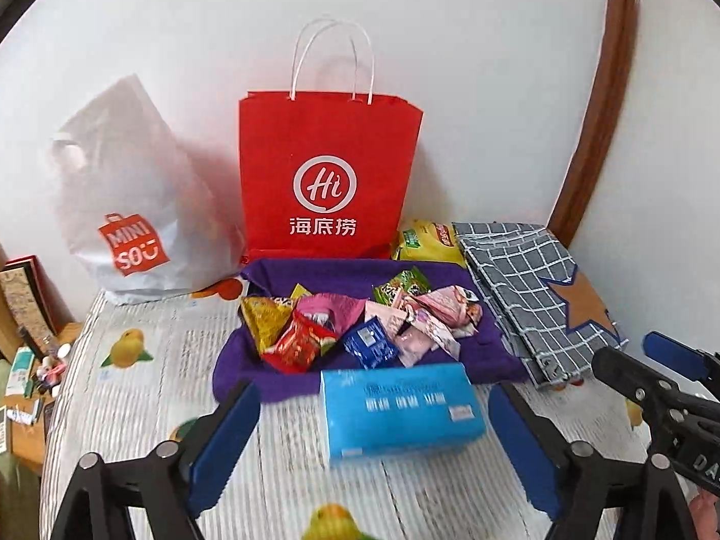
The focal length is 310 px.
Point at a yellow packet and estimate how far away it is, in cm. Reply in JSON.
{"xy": [265, 322], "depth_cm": 33.1}
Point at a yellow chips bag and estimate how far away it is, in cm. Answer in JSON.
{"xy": [428, 243], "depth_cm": 53.0}
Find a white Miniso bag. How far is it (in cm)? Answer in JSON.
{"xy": [125, 210], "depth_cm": 27.9}
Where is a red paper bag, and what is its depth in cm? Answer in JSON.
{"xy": [326, 174], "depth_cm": 38.5}
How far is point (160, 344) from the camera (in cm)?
34.3
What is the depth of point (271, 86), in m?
0.377
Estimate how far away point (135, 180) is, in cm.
25.8
